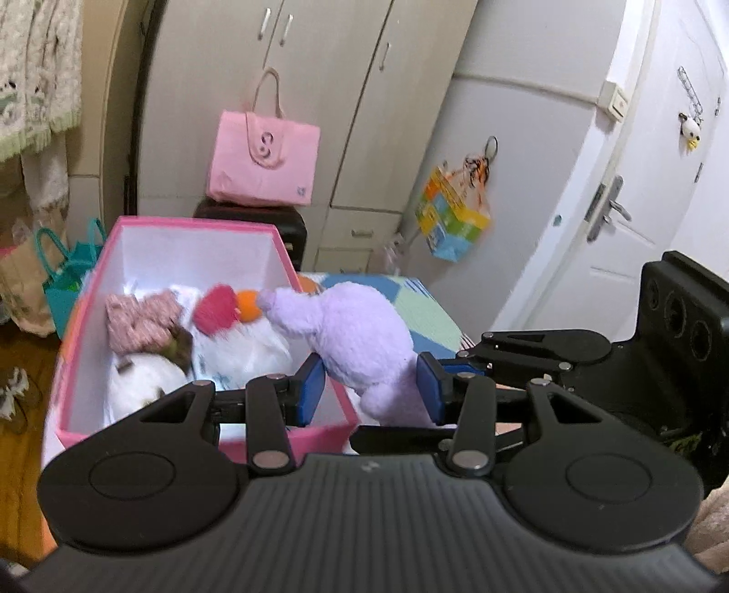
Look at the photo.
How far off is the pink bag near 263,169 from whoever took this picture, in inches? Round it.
36
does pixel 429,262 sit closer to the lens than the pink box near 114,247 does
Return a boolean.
False
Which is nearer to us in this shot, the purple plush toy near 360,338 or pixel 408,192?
purple plush toy near 360,338
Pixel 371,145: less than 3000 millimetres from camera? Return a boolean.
True
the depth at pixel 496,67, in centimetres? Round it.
96
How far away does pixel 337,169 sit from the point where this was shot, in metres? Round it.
1.17
